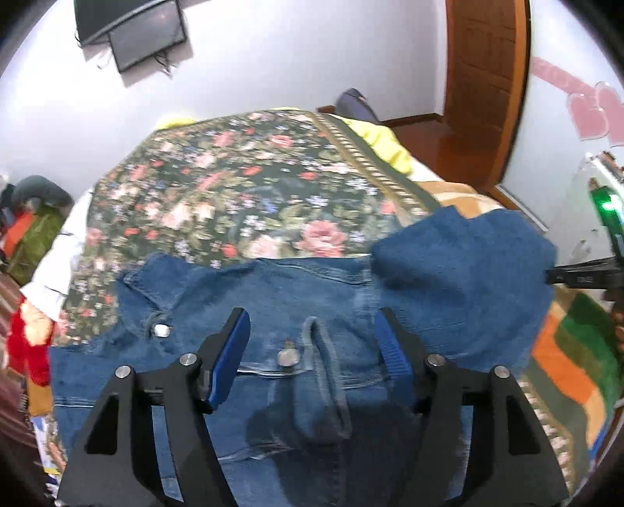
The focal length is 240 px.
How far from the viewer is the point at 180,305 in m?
0.256

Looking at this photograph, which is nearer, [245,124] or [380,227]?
[380,227]

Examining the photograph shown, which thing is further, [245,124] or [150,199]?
[245,124]

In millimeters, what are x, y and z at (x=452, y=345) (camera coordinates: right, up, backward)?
(96, -64, -134)

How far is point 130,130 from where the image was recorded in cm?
95.1

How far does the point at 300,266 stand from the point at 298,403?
5.43 inches

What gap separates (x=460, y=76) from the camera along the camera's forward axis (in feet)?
4.078

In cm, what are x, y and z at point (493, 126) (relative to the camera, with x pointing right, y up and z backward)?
(134.6, 92.9, -121.5)

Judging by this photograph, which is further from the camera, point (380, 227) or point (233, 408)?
point (380, 227)

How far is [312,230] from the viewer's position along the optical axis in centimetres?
28.9

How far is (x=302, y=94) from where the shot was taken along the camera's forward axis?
129.0 cm

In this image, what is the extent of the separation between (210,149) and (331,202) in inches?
16.67

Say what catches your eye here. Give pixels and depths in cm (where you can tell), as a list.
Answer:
- large blue denim garment (312, 312): 21.0 cm
- dark flat screen (136, 31)
- dark flowered bedspread (218, 187): 33.5 cm

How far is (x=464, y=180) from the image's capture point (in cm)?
122.2

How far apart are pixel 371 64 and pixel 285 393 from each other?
186.3cm

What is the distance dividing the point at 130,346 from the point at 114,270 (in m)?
0.157

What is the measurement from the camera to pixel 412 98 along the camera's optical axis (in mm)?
1581

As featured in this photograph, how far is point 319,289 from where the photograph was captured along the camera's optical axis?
0.738 feet
